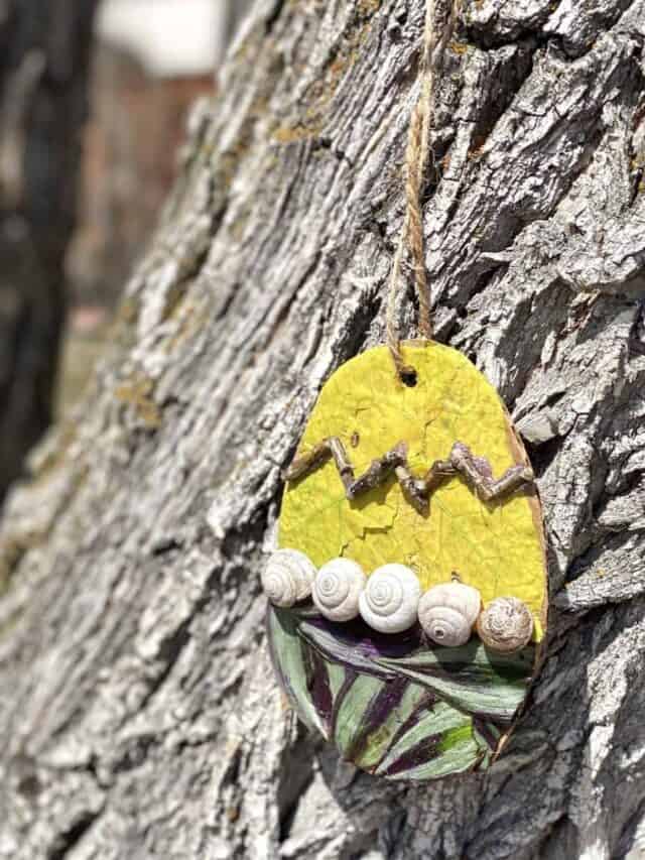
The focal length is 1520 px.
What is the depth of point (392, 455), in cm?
37.9
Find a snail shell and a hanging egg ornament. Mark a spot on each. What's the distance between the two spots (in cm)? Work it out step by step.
Snail shell: at (449, 613), depth ≈ 36.1 cm
Hanging egg ornament: at (402, 565), depth ≈ 37.7 cm
Difference across the image ≈ 1.4 cm
Depth difference = 37.7 − 36.1 = 1.6 cm
Total distance = √(difference across the image² + depth difference²) = √(1.4² + 1.6²) = 2.1 cm
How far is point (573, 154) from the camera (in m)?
0.38
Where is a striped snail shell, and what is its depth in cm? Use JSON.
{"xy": [390, 599], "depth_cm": 36.9}
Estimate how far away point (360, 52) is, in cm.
41.2
